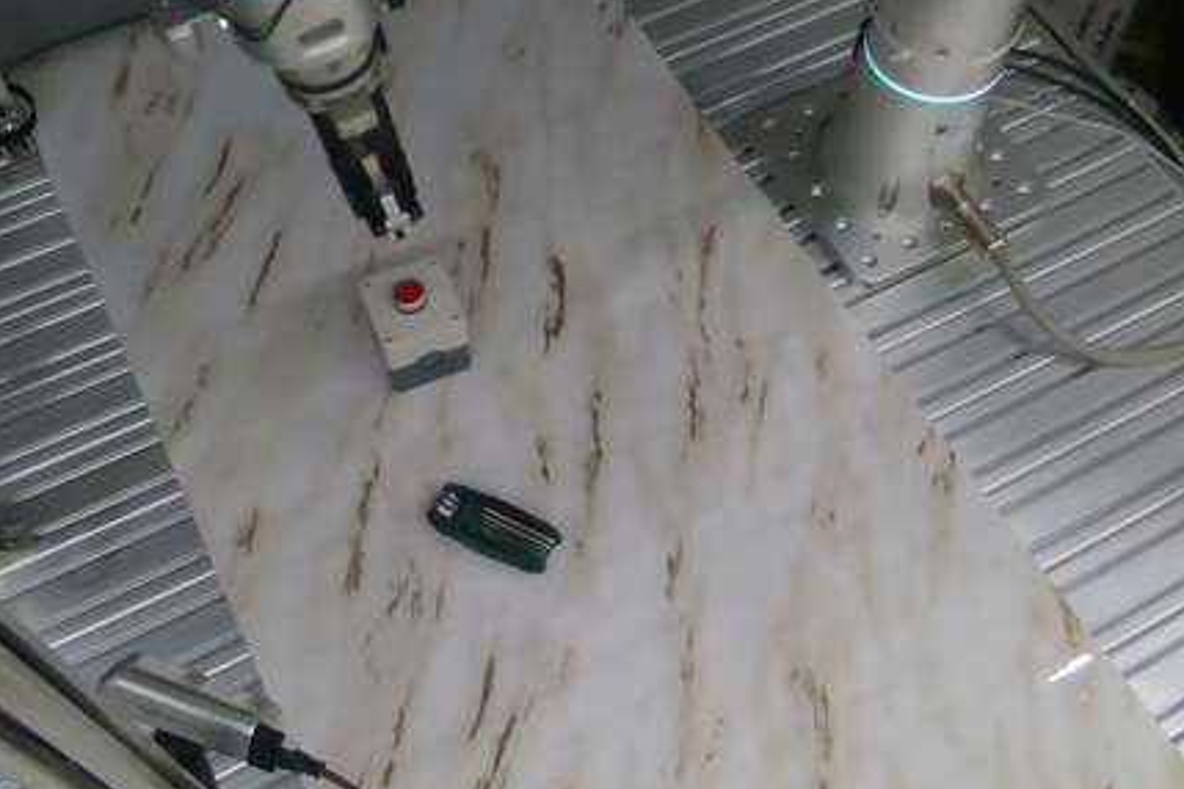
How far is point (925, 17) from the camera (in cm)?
102.2
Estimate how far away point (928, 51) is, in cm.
104.7
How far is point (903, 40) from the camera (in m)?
1.053
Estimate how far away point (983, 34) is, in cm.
102.7
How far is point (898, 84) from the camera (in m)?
1.092
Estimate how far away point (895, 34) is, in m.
1.057
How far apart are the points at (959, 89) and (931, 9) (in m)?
0.093
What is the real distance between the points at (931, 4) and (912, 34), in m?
0.037
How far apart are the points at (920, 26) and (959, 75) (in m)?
0.062
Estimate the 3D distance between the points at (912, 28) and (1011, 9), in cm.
7.8
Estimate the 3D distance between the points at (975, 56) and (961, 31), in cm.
3.5
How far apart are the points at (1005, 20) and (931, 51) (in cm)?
6.2
